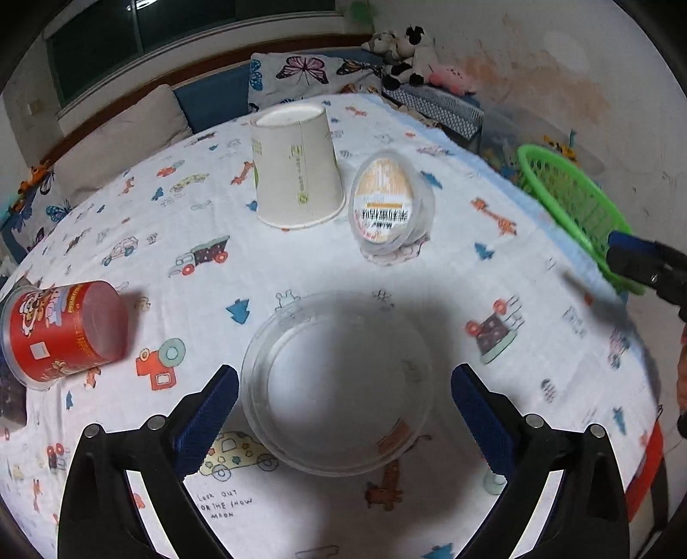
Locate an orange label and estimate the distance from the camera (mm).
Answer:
[388, 202], 165 mm

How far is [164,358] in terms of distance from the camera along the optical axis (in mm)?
142

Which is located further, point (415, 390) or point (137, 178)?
point (137, 178)

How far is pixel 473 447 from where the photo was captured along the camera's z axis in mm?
112

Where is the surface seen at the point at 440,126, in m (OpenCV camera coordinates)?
(0.396, -0.672, 0.863)

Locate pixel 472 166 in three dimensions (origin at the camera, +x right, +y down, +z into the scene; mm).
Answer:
(149, -146, 255)

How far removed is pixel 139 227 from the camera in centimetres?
21.6

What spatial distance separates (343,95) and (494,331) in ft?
1.594

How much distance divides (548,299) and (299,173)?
0.678 ft

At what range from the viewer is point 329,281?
0.564ft

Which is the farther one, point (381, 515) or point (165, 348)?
point (165, 348)

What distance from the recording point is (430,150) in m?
0.271

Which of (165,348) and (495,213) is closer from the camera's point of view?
(165,348)

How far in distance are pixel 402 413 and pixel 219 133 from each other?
446 mm

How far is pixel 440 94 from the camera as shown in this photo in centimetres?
80.9

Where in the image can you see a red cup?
(59, 331)

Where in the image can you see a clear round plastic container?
(339, 383)

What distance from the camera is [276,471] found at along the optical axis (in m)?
0.110

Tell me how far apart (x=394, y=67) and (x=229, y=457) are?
4.750 ft

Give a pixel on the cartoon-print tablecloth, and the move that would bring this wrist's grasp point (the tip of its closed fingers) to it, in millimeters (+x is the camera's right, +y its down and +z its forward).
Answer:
(430, 279), offset (59, -44, 41)

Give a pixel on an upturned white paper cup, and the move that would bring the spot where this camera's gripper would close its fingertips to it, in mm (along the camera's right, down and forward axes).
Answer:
[296, 172], offset (-31, -115, 33)

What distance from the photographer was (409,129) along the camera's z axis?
0.309 meters
